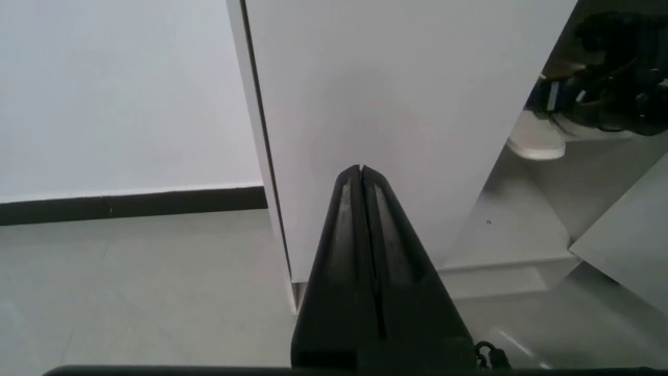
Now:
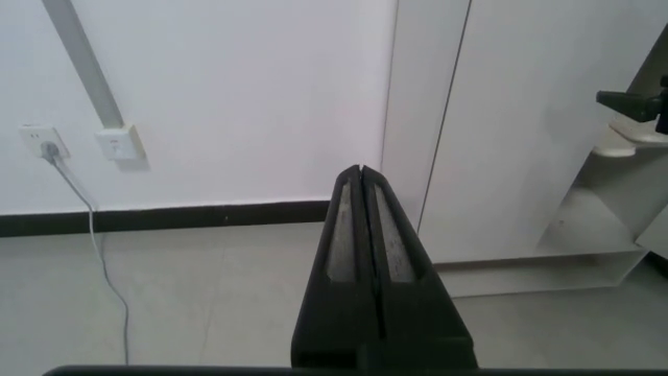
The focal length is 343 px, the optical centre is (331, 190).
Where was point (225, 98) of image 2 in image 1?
[48, 65]
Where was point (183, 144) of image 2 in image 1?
[15, 125]
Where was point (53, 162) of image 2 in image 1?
out of view
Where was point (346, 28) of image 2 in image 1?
out of view
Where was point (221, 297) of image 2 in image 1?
[88, 307]
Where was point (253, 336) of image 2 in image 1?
[114, 358]
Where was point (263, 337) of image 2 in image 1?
[126, 360]
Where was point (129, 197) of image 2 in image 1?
out of view
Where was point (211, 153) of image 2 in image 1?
[58, 135]
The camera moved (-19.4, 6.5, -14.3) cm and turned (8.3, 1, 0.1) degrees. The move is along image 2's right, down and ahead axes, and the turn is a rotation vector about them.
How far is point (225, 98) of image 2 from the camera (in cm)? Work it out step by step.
Same point in image 1: (48, 65)
Lens distortion: small
Corrected for the turn = (48, 65) rotated by (-8.3, -1, -0.1) degrees = (49, 118)
Parallax in x = 49 - 225 = -176 px
Pixels from centre = 49 - 331 = -282 px
Depth = (focal length * move right - pixels from centre * move ahead) / parallax = (343 * (-19.4) - (-282) * (-14.3)) / (-176) = (-6654.2 - 4032.6) / (-176) = -10686.8 / (-176) = 60.7 cm
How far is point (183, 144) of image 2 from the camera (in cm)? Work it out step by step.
Same point in image 1: (15, 125)
Lens distortion: small
Corrected for the turn = (15, 125) rotated by (-8.3, -1, -0.1) degrees = (9, 175)
Parallax in x = 9 - 183 = -174 px
Pixels from centre = 9 - 331 = -322 px
Depth = (focal length * move right - pixels from centre * move ahead) / parallax = (343 * (-19.4) - (-322) * (-14.3)) / (-174) = (-6654.2 - 4604.6) / (-174) = -11258.8 / (-174) = 64.7 cm
